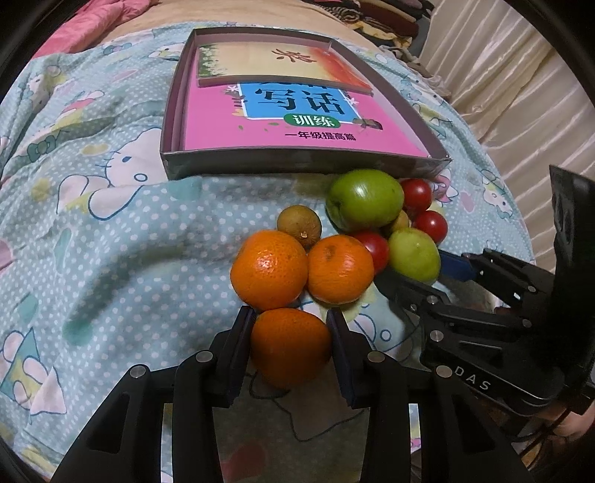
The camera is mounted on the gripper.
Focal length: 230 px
The distance from the camera to the spot at pixel (278, 70) is 7.3 inches.
The spot at pixel (221, 64) lies at roughly 6.8 inches from the camera.
The spot at pixel (352, 284) and the spot at pixel (221, 64) are 9.8 inches apart.
